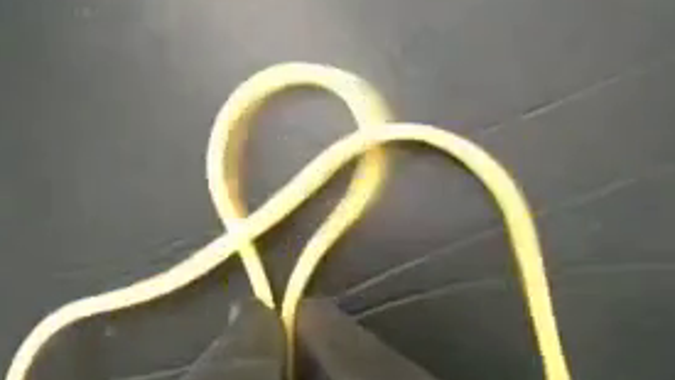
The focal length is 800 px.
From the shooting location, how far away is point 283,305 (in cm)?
10.8

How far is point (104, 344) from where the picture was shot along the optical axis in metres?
0.107

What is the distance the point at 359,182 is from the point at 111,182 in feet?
0.114

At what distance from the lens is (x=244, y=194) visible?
11.0 cm

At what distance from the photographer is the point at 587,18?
113 millimetres

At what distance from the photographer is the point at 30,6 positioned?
113mm

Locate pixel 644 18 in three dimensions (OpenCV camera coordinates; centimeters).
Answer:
(4.0, -2.3, 11.3)

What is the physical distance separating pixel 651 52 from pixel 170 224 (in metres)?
0.068

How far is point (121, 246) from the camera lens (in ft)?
0.357

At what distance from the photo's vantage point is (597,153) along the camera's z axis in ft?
0.364

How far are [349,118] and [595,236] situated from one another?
0.035m

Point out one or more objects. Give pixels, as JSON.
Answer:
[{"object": "yellow rubber band", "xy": [374, 140]}]

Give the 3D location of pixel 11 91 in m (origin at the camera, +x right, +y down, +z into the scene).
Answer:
(-0.048, -0.014, 0.111)

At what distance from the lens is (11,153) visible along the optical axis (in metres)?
0.110
